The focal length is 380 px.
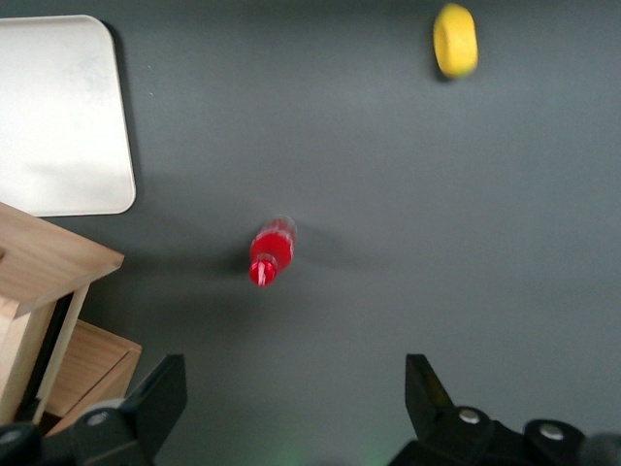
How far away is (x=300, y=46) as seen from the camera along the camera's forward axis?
0.517m

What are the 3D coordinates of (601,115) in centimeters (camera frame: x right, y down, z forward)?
(41.3, -17.1, 53.5)

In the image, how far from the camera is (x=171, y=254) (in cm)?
58.6

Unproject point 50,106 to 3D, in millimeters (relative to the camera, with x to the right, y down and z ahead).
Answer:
(-382, -184, 536)

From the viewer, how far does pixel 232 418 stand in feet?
2.124

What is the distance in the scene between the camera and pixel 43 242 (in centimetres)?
36.5

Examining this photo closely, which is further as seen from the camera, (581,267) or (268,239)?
(581,267)

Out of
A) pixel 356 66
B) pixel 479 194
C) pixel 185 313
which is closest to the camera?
pixel 356 66

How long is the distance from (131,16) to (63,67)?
12.2cm

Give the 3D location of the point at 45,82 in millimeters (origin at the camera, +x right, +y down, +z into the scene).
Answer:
(-385, -216, 529)

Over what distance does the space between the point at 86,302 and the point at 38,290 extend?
348mm

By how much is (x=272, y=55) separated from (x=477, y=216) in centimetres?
38.2

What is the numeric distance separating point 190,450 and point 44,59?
669 mm

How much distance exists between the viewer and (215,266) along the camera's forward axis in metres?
0.589

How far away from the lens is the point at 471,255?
0.581 m

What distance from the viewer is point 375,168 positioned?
0.553 metres

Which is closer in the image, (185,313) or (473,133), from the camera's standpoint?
(473,133)

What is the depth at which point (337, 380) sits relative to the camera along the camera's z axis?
2.065 feet

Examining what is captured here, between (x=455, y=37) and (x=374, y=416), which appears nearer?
(x=455, y=37)

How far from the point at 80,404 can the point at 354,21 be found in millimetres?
626

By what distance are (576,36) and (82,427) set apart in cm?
67.5

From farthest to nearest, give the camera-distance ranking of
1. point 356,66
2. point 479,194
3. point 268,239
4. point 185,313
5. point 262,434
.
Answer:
point 262,434 → point 185,313 → point 479,194 → point 356,66 → point 268,239

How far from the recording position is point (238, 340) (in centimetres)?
61.5
